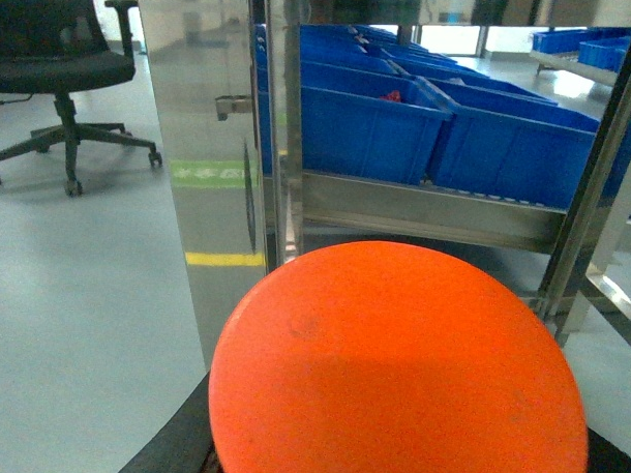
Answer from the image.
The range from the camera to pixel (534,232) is 88.2 cm.
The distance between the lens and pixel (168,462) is 6.6 cm.
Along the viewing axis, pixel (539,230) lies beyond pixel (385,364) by 81.1 cm.
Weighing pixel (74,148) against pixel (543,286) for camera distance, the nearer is pixel (543,286).
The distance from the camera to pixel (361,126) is 80.9 cm.
